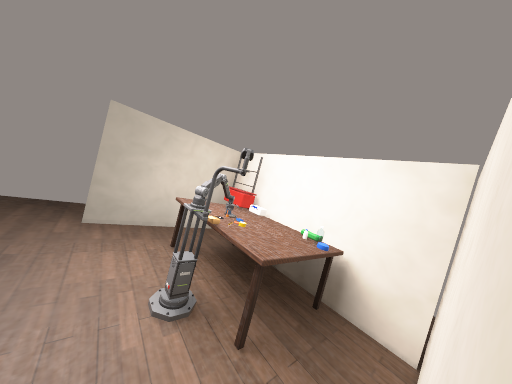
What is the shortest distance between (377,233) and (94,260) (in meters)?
3.106

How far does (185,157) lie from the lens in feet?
11.435

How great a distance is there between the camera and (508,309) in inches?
5.70

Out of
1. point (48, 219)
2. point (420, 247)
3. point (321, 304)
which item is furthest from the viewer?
point (48, 219)

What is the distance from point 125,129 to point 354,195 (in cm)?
349.9

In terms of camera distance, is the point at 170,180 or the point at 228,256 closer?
the point at 228,256

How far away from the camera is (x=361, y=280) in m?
2.039

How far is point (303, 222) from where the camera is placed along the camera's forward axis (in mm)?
2715

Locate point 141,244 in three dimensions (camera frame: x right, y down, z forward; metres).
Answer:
(-1.624, 0.744, 2.542)

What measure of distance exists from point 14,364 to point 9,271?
39.61 inches

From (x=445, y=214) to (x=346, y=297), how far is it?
132.6cm

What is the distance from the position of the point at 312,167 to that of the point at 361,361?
2.208m

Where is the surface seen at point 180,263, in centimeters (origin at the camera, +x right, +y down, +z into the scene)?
(-62.9, 59.6, 149.5)

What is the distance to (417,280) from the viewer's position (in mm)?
1708

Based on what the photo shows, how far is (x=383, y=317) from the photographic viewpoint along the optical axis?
1.843 meters

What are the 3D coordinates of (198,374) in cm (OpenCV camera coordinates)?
(-35.7, 113.3, 111.3)

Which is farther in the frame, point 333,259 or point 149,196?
point 149,196

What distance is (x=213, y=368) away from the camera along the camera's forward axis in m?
1.170

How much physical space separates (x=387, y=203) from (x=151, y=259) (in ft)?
9.387

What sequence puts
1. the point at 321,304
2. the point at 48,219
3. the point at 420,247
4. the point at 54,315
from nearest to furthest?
1. the point at 54,315
2. the point at 420,247
3. the point at 321,304
4. the point at 48,219

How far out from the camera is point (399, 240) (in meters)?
1.857

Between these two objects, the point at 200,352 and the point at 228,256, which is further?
the point at 228,256

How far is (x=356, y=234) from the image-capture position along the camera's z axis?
2159 millimetres
